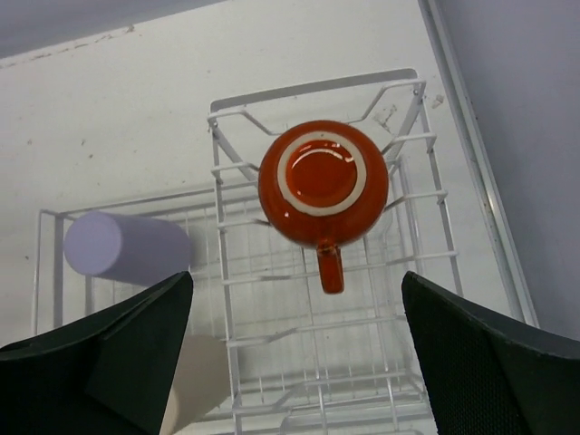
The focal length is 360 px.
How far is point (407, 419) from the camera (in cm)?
43.3
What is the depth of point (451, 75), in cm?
51.3
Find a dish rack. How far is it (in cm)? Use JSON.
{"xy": [323, 362], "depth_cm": 45.8}
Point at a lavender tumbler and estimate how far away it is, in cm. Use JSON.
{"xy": [133, 249], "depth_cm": 34.2}
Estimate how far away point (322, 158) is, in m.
0.204
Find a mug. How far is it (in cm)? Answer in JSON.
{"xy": [323, 177], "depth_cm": 20.2}
